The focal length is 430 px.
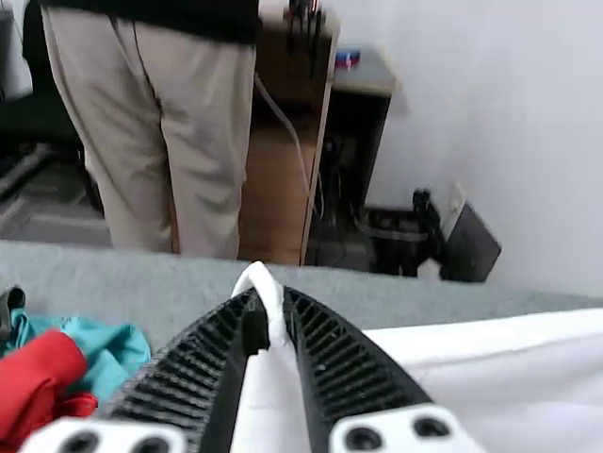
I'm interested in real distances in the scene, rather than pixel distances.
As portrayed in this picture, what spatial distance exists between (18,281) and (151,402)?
58.7 centimetres

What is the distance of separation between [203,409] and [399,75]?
1281 mm

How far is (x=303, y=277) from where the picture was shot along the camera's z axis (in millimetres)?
614

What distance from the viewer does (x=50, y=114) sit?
153.9cm

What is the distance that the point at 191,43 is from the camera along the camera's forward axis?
0.653 metres

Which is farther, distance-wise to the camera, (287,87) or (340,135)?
(340,135)

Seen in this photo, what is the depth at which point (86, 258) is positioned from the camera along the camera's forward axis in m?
0.615

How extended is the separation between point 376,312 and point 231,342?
49.5 cm

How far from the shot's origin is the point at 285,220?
3.490ft

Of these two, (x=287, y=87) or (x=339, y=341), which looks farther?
(x=287, y=87)

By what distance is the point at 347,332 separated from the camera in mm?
106

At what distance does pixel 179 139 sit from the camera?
2.478 ft

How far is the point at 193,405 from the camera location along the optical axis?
0.083 m

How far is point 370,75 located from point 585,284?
0.687 metres

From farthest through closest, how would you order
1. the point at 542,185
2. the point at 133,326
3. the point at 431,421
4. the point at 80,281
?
the point at 542,185 → the point at 80,281 → the point at 133,326 → the point at 431,421

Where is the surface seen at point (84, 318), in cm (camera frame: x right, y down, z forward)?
(-25.1, 11.8, 52.5)

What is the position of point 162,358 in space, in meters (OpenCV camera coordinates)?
(-0.028, 0.030, 0.095)

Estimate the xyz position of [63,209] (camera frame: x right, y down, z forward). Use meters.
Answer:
(-0.895, -0.047, 1.701)

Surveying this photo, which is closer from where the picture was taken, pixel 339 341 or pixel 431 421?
pixel 431 421

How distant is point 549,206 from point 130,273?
2.530 ft

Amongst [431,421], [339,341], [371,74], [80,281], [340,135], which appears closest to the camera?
[431,421]

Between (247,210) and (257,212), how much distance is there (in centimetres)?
2.6

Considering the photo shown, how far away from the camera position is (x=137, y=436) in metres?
0.070
